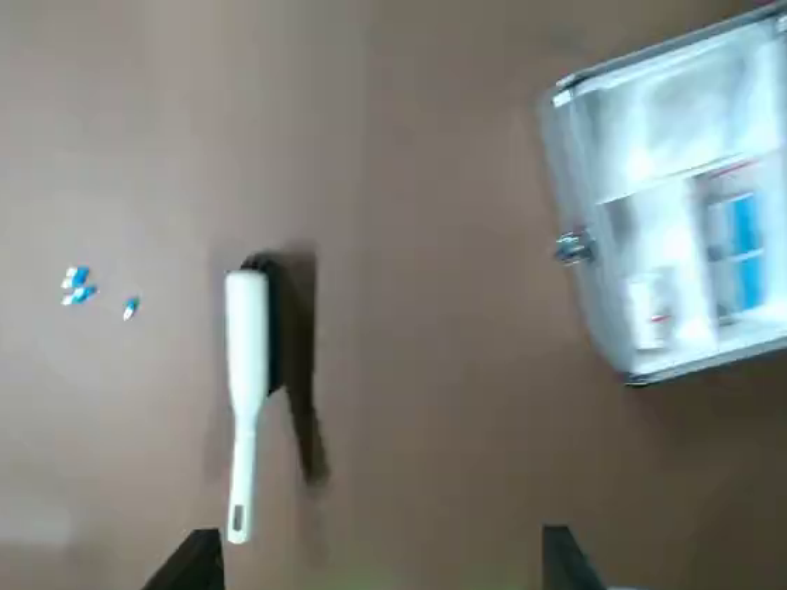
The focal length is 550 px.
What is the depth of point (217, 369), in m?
0.591
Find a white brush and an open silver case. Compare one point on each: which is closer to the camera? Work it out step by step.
White brush: at (244, 394), depth ≈ 54.6 cm
Open silver case: at (697, 269), depth ≈ 44.3 cm
Compare the depths: 44.3 < 54.6
Closer to the camera: open silver case
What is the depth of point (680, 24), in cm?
46.4
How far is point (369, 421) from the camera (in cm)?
59.9
